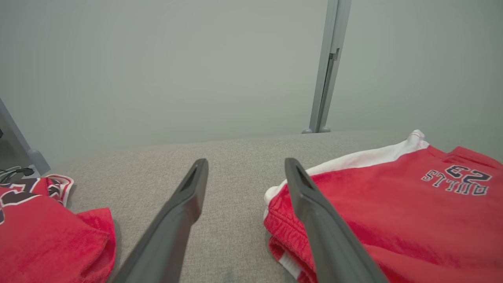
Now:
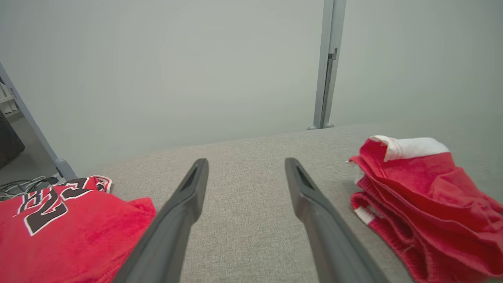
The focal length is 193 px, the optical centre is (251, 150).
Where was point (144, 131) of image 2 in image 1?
[126, 124]
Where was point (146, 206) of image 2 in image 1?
[102, 220]
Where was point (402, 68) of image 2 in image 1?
[404, 75]
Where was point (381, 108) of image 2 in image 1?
[379, 115]
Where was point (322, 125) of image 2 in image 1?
[318, 129]
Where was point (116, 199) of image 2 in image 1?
[63, 210]
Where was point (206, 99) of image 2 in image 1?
[196, 94]
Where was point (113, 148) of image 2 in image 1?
[92, 141]
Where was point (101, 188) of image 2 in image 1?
[54, 191]
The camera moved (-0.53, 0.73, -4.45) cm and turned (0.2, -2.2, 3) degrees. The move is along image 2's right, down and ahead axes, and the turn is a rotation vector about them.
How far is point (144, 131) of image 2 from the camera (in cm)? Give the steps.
In image 1: (126, 124)
Lens distortion: small
Without the rotation = (126, 124) rotated by (-0.2, 2.2, -3) degrees = (135, 132)
Disparity in x = 135 - 144 = -9 px, too small to triangulate
Depth by eye ≈ 68.0 cm
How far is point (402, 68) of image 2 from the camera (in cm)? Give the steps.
In image 1: (404, 75)
Lens distortion: too large to triangulate
Depth by eye ≈ 66.6 cm
